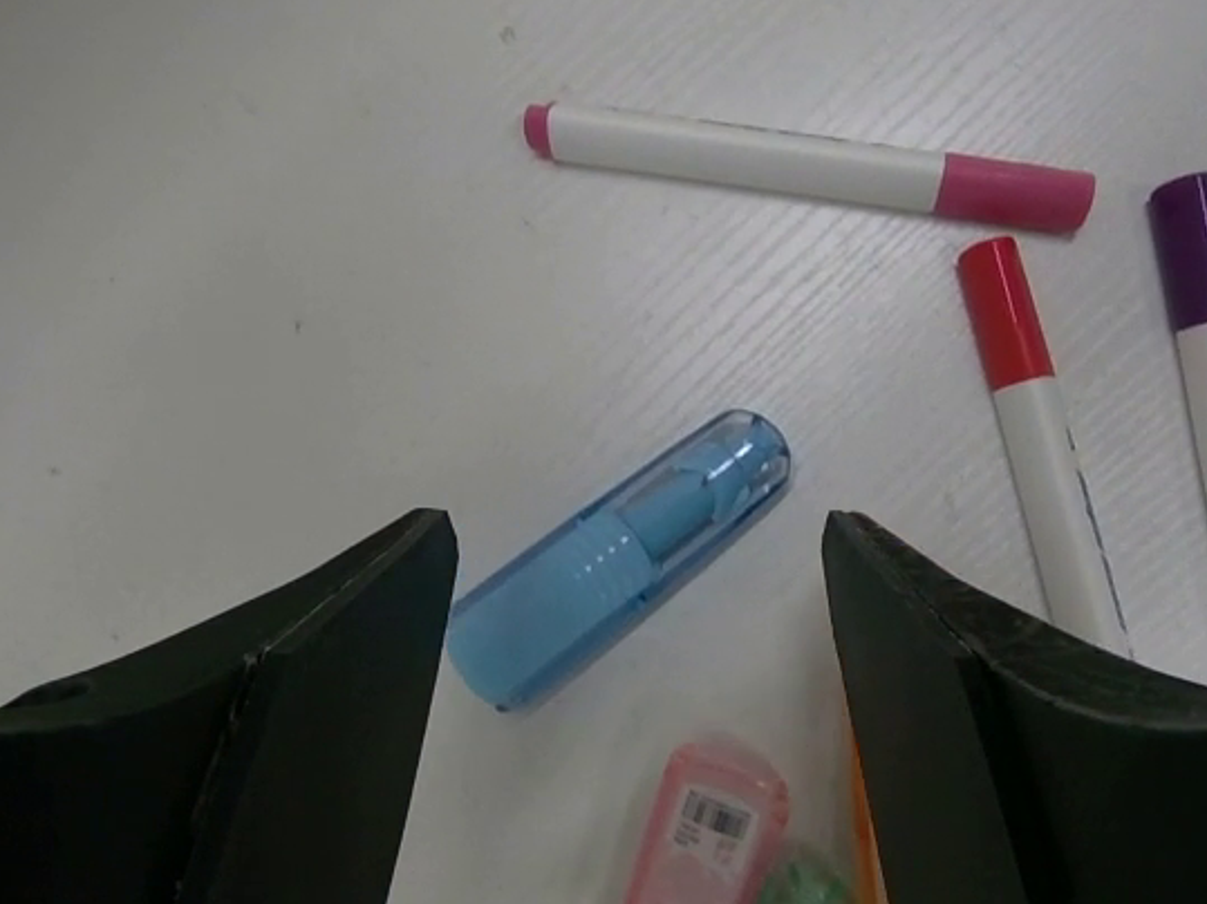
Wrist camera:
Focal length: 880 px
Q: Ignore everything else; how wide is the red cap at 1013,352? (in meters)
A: I'd put it at 0.013 m.
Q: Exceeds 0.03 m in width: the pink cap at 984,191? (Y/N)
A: N
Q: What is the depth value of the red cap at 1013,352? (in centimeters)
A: The red cap at 1013,352 sits about 17.7 cm away.
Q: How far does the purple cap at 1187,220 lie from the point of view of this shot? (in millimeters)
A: The camera is 174 mm from the purple cap at 1187,220.
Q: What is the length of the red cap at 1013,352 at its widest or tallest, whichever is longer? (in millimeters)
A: Roughly 30 mm at its longest.
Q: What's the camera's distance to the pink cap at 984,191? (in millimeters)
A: Around 180 mm.
